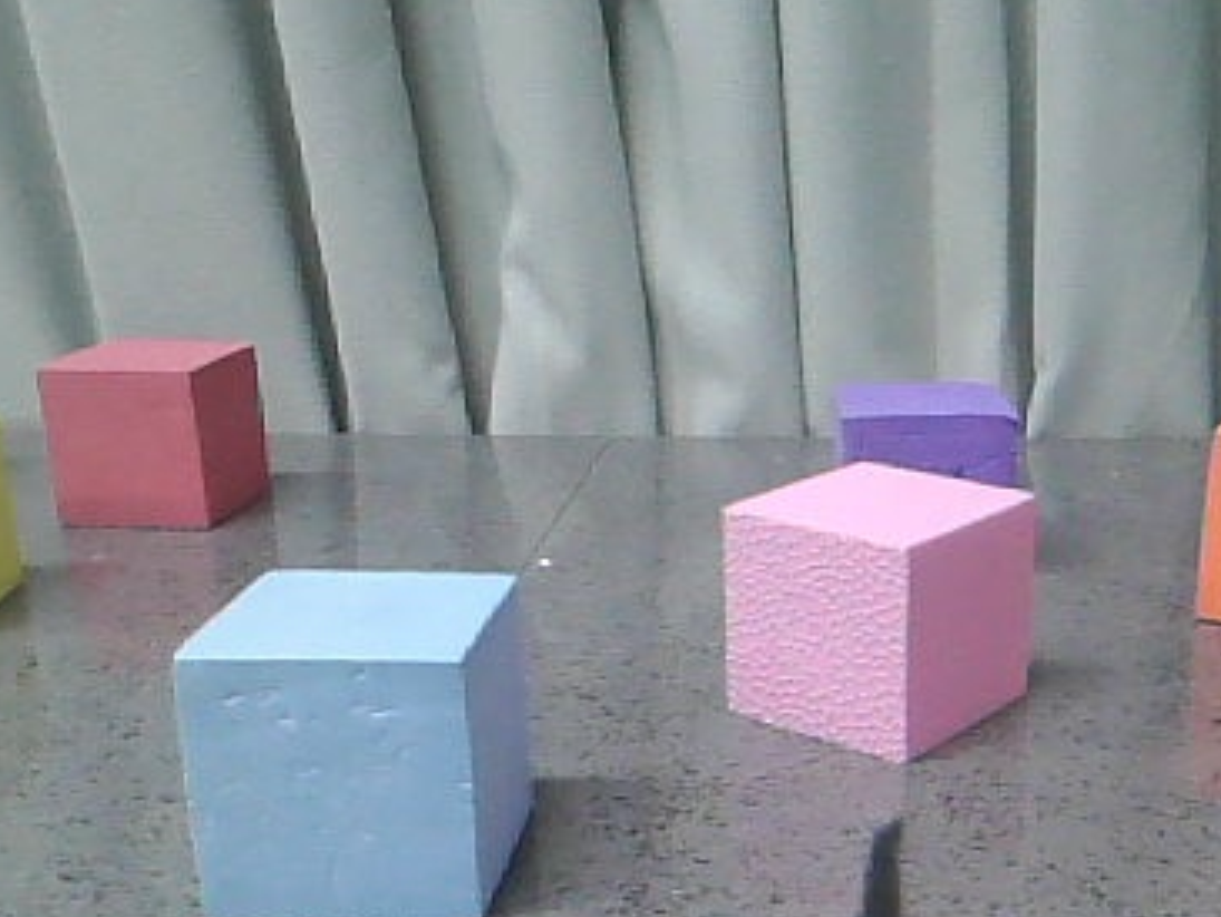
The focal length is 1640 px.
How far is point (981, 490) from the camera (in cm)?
44.9
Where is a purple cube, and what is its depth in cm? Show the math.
Location: (958, 430)
Edges: (837, 435), (1018, 435)
Size in the image = 1018 − 837 = 181 px
Physical size ≈ 6.0 cm
Distance from the camera = focal length × physical size ÷ size in the image = 1640 × 6.0 ÷ 181 = 54.4 cm
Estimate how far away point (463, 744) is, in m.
0.334
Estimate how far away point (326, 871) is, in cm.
34.4
